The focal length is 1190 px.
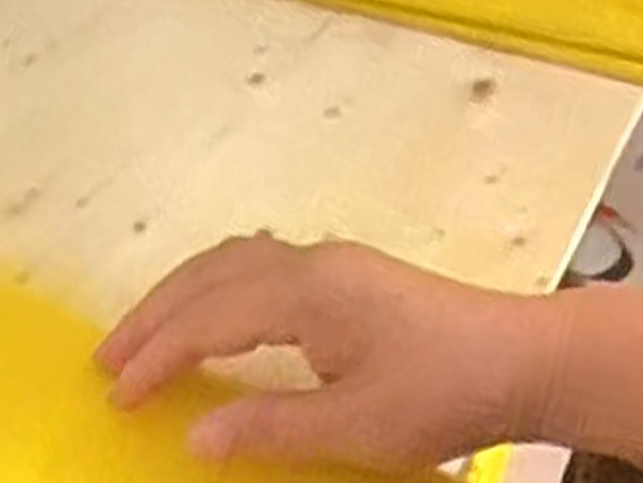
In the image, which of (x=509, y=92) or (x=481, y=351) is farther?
(x=509, y=92)

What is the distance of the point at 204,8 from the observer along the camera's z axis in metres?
0.623

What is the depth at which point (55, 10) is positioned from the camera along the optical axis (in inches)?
24.61

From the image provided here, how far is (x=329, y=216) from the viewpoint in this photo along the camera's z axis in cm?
52.3

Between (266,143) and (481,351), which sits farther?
(266,143)

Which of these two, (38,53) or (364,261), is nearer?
(364,261)

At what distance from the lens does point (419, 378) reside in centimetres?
34.6

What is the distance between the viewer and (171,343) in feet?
1.234

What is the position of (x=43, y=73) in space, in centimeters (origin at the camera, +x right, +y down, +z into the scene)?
(-13.5, -8.2, 58.8)

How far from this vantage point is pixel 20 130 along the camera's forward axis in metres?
0.552

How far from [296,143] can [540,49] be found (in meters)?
0.144

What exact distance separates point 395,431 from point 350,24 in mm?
313

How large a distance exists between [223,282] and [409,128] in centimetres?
20.8

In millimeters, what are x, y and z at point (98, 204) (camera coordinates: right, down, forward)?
(-95, -16, 511)

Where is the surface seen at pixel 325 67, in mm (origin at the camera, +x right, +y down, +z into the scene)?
(2, -85, 582)

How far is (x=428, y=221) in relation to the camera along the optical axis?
51.3cm

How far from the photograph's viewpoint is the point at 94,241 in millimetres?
498

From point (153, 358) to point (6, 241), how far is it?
0.148 meters

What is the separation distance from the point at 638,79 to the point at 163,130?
240mm

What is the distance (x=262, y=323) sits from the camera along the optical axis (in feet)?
1.170
